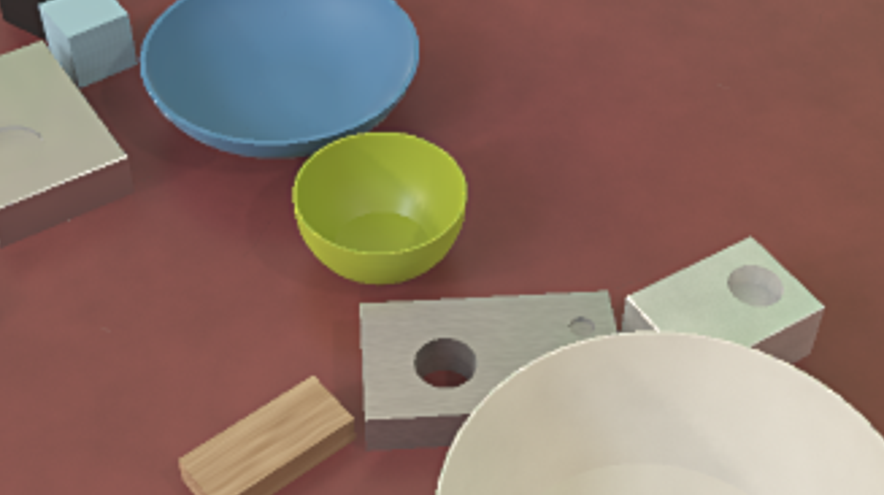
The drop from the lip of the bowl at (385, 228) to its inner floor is 4.1 centimeters.
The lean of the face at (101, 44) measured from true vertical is 0 degrees.
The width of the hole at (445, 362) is 2.9 centimeters.
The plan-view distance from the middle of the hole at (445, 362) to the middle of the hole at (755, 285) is 15.4 centimeters.
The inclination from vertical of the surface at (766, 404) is 12 degrees.
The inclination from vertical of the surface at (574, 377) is 9 degrees.
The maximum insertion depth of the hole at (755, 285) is 1.3 centimeters.
